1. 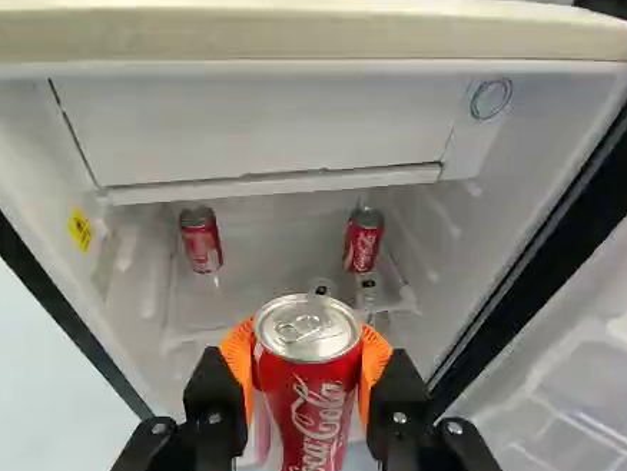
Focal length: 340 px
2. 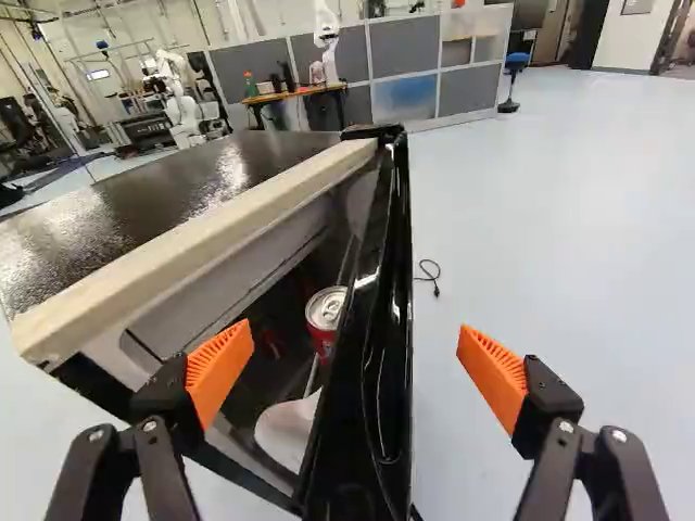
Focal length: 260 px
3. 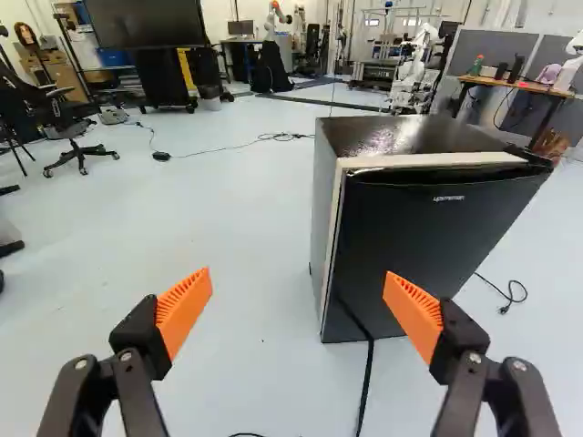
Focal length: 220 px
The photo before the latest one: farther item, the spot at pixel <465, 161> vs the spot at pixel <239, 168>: the spot at pixel <465, 161>
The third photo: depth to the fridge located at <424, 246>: 57.7 cm
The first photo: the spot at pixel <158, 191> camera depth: 32.5 cm
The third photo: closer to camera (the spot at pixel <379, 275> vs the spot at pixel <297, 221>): the spot at pixel <379, 275>
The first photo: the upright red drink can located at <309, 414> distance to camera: 15.1 cm
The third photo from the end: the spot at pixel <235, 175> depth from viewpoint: 32.4 cm
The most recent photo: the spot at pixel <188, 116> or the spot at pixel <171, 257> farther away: the spot at pixel <188, 116>
